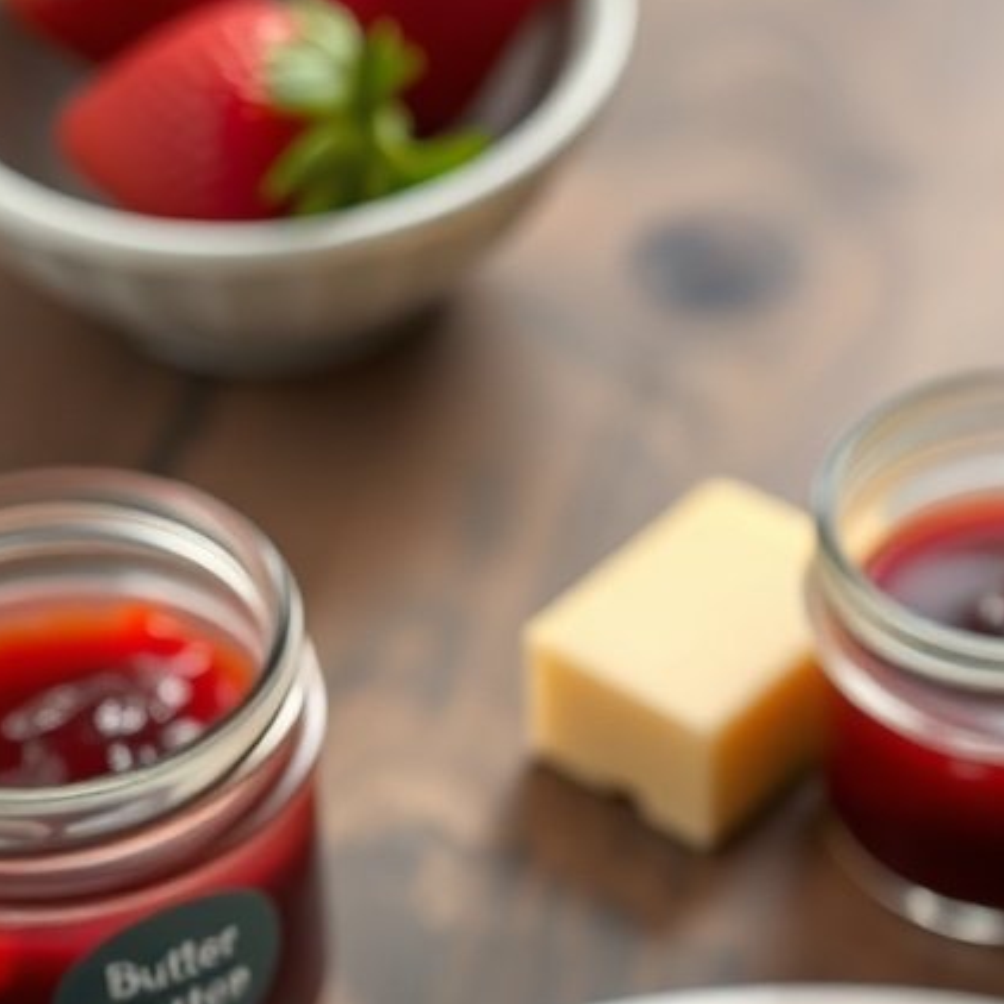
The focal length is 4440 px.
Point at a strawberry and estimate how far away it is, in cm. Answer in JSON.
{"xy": [253, 113], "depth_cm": 64.0}
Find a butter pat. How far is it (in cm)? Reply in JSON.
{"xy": [686, 664], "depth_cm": 61.2}
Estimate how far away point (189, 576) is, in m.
0.590
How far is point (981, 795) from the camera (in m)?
0.589
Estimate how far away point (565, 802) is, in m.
0.629
